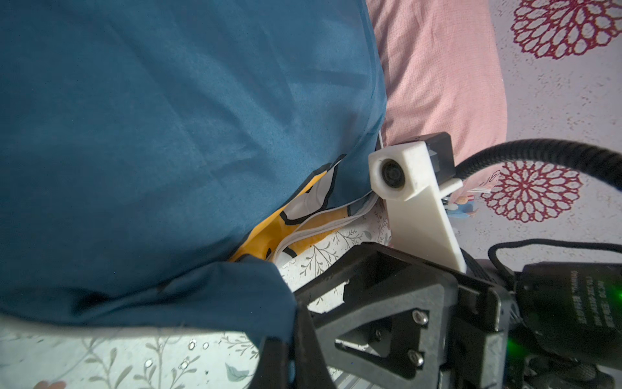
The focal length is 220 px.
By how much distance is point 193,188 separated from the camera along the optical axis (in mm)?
107

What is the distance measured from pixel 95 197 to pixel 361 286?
154 millimetres

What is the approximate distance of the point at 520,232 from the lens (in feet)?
1.91

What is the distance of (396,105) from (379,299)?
0.25 meters

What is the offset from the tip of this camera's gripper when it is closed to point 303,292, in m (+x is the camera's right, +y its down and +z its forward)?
(0.001, 0.008, 0.040)

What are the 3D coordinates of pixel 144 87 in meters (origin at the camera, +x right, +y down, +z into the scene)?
(-0.068, -0.043, 0.094)

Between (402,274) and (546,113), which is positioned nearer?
(402,274)

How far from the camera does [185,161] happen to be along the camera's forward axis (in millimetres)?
103

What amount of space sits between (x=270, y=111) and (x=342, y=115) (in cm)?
8.1

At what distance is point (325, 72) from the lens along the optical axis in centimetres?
17.5

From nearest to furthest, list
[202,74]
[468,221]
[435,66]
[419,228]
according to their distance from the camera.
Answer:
[202,74], [419,228], [435,66], [468,221]

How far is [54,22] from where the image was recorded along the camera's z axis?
0.262 ft

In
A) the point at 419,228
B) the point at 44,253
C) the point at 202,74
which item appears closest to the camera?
the point at 44,253

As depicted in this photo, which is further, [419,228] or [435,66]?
[435,66]

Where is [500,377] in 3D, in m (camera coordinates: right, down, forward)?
(0.100, 0.087, 0.109)

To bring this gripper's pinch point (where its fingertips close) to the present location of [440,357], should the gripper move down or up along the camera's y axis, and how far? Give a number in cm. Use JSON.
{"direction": "down", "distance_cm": 3.0}

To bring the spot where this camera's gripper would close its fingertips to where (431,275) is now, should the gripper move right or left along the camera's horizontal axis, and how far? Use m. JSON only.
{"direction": "right", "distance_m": 0.067}

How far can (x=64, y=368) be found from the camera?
0.413 feet

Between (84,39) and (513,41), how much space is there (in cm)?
82.5

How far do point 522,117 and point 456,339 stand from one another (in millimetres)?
683

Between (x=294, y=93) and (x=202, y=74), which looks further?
(x=294, y=93)

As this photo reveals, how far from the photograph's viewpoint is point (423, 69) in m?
0.27

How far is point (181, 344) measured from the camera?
167mm

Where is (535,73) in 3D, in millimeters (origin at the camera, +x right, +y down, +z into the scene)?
(562, -267, 519)

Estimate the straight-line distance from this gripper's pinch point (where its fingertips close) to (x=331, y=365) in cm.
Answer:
4.7

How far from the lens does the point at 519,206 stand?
579mm
